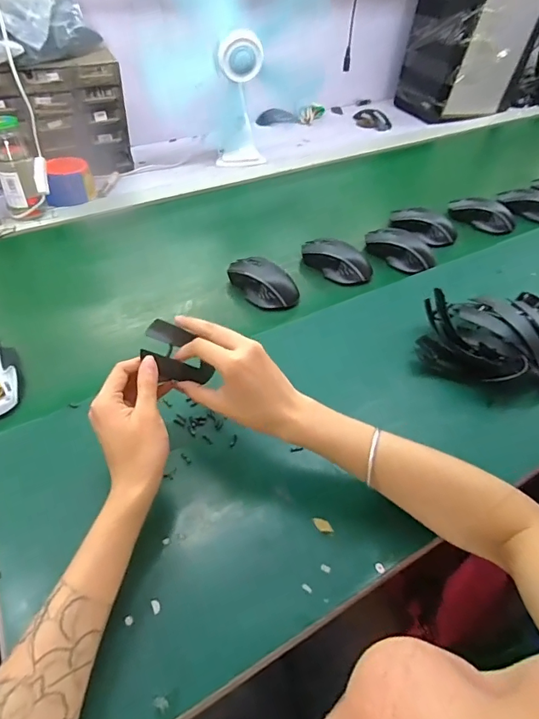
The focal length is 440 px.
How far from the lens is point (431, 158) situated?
4.345 feet

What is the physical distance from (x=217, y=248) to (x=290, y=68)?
20.54 inches

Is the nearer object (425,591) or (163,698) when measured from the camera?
(163,698)

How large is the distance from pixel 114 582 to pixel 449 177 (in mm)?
1461

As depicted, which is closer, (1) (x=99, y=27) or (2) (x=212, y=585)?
(2) (x=212, y=585)

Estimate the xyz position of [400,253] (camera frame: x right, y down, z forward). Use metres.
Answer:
(0.211, -0.176, 0.708)

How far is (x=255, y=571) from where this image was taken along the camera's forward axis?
0.411 m

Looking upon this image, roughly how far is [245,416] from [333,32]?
969 mm

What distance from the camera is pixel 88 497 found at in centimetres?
46.5

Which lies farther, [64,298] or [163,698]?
[64,298]

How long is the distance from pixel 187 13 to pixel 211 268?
1.773 feet

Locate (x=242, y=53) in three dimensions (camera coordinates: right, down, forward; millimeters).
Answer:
(-49, -563, 736)

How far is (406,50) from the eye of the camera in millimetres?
1188

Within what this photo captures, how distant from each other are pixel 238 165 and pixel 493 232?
0.527 meters

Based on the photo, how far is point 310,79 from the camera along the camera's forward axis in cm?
103.2

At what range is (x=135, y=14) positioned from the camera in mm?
812

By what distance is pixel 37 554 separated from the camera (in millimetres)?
416

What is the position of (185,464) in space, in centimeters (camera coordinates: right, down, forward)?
(-8.8, 10.3, 46.4)

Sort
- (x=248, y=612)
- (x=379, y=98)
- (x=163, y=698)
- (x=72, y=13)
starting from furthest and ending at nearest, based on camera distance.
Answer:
(x=379, y=98), (x=72, y=13), (x=248, y=612), (x=163, y=698)

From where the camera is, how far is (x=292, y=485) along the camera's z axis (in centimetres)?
46.5

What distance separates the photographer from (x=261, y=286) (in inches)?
24.75

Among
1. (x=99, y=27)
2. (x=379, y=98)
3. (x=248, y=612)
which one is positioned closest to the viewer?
(x=248, y=612)
